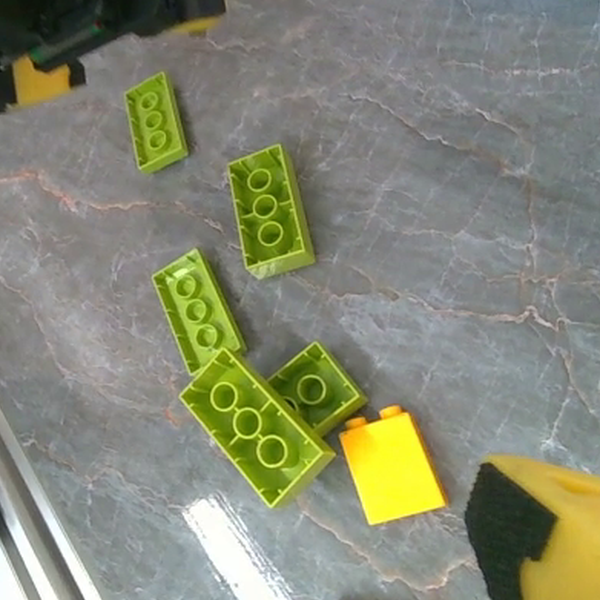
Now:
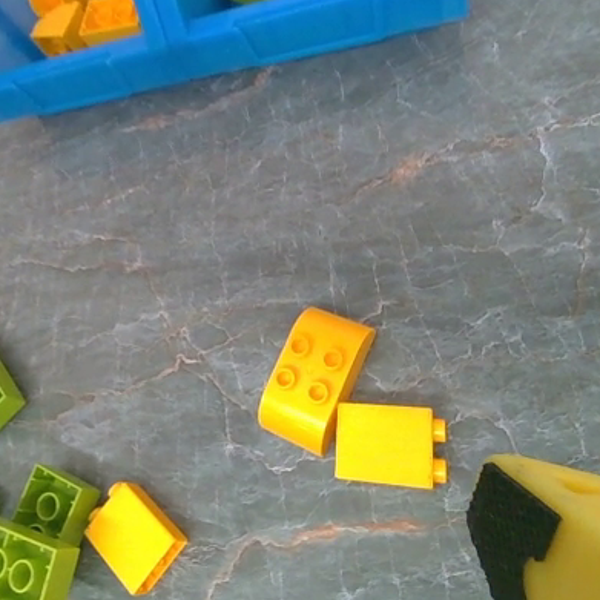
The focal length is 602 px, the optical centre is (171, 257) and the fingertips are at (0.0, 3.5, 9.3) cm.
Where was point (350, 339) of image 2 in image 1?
out of view
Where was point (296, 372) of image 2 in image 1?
out of view
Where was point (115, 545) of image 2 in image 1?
[367, 464]
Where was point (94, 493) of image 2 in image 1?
[362, 400]
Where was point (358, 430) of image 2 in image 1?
out of view
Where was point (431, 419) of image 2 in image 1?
out of view
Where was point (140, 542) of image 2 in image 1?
[395, 477]
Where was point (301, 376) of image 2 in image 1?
out of view
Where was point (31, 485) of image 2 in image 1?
[300, 358]
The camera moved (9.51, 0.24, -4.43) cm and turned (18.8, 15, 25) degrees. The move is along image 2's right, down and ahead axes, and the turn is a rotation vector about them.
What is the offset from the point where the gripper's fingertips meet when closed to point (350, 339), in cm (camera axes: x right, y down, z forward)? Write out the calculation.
Match in image 1: out of view, so can't triangulate
Depth by eye ≈ 26.7 cm
Right of the camera = (x − centre x) × depth ÷ focal length = (350 − 171) × 26.7 ÷ 602 = 7.9 cm
Down from the camera = (y − centre y) × depth ÷ focal length = (339 − 257) × 26.7 ÷ 602 = 3.6 cm
Offset = (right, down, depth) − fingertips = (7.9, 3.6, 26.7) − (0.0, 3.5, 9.3) = (7.9, 0.1, 17.4) cm
Is that point where the fingertips would close? no
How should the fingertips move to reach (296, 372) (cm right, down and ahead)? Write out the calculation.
Match in image 1: out of view, so can't triangulate
Depth by eye ≈ 27.0 cm
Right of the camera = (x − centre x) × depth ÷ focal length = (296 − 171) × 27.0 ÷ 602 = 5.6 cm
Down from the camera = (y − centre y) × depth ÷ focal length = (372 − 257) × 27.0 ÷ 602 = 5.2 cm
Offset = (right, down, depth) − fingertips = (5.6, 5.2, 27.0) − (0.0, 3.5, 9.3) = (5.6, 1.7, 17.7) cm
Is that point where the fingertips would close? no
